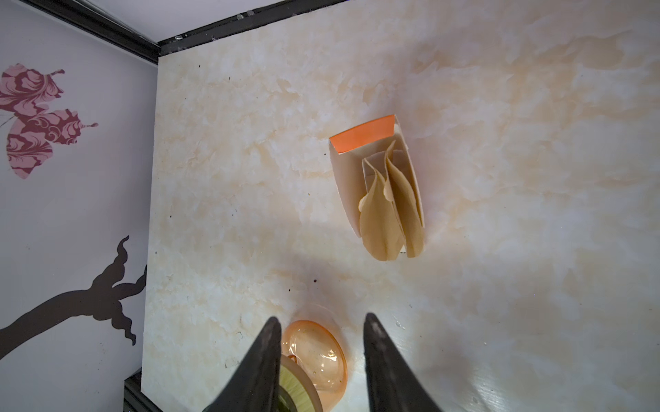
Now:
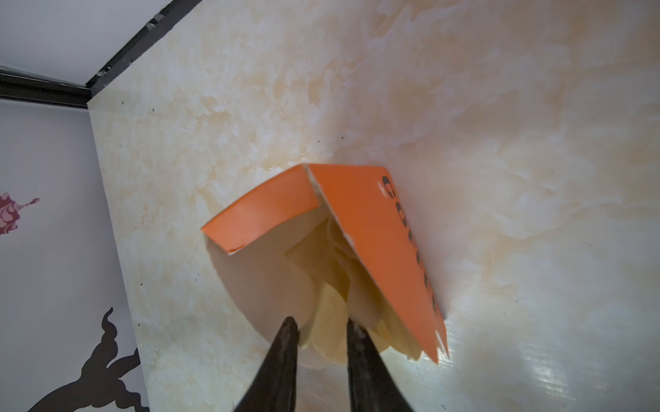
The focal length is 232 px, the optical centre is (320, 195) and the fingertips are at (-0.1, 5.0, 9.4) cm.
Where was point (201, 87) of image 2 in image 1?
[280, 72]
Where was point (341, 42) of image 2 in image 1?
[392, 70]
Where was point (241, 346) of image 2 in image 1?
[262, 269]
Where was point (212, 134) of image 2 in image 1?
[280, 106]
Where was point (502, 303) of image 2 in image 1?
[456, 238]
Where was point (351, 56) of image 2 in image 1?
[397, 80]
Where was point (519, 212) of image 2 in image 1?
[474, 186]
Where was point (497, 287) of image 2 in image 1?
[455, 228]
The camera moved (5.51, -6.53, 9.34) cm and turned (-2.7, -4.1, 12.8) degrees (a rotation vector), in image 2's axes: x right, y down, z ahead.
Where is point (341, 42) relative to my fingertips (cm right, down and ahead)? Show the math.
In image 1: (392, 70)
Lens distortion: small, but non-square pixels can throw off triangulation
Depth ≈ 17.0 cm
Right of the camera ≈ 1.5 cm
Down from the camera ≈ -10.5 cm
Offset = (right, down, depth) − fingertips = (1.5, -10.5, 17.0) − (-0.1, 5.0, 9.4) = (1.6, -15.5, 7.6) cm
Is that point where the fingertips would close? no
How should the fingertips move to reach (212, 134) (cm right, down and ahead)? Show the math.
In image 1: (280, 106)
Lens distortion: small
Corrected for the turn = (280, 106) rotated by (2.7, 4.1, -12.8) degrees = (276, 104)
Disparity in x = 276 − 212 = 64 px
Pixels from centre = 276 − 320 = -44 px
Depth = (focal length × move right − pixels from centre × move ahead) ÷ disparity = (232 × 5.51 − (-44) × 9.34) ÷ 64 = (1278.32 − (-410.96)) ÷ 64 = 1689.28 ÷ 64 = 26.4 cm
Right of the camera ≈ -12.2 cm
Down from the camera ≈ -6.5 cm
Offset = (right, down, depth) − fingertips = (-12.2, -6.5, 26.4) − (-0.1, 5.0, 9.4) = (-12.1, -11.5, 17.0) cm
Is that point where the fingertips would close? no
